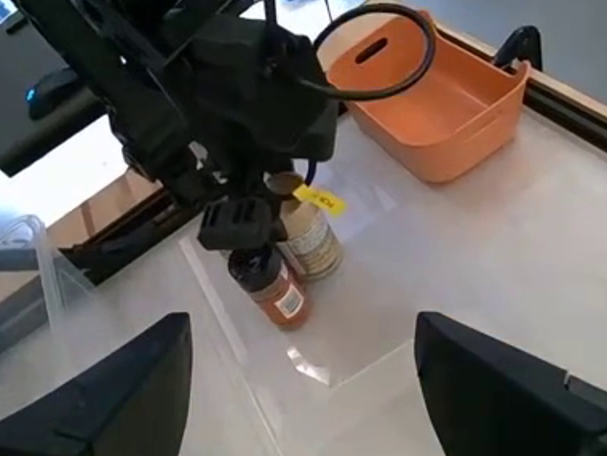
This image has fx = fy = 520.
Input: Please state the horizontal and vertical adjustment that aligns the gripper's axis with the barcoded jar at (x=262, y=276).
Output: 0.9 centimeters to the left, 13.5 centimeters down.
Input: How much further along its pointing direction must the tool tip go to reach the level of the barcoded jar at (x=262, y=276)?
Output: 33.0 centimeters.
